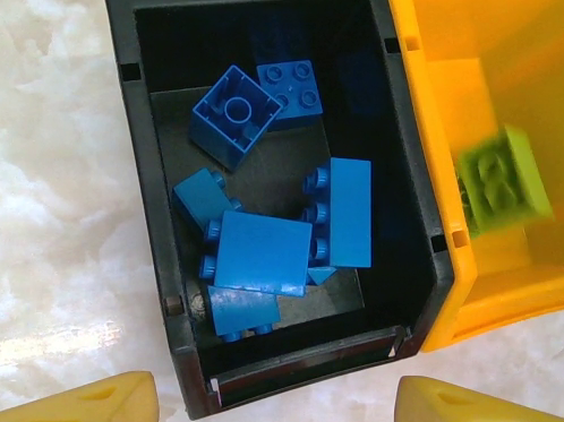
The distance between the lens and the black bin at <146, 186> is 16 cm.
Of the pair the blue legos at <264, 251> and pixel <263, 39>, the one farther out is pixel <263, 39>.
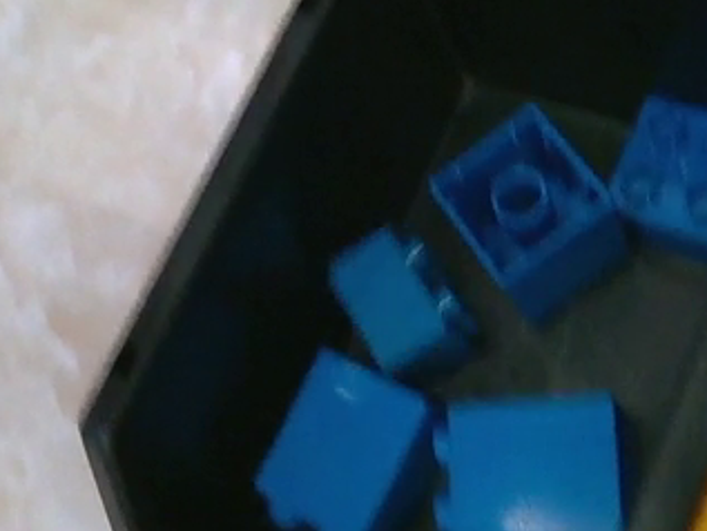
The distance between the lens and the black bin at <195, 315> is 20 cm.
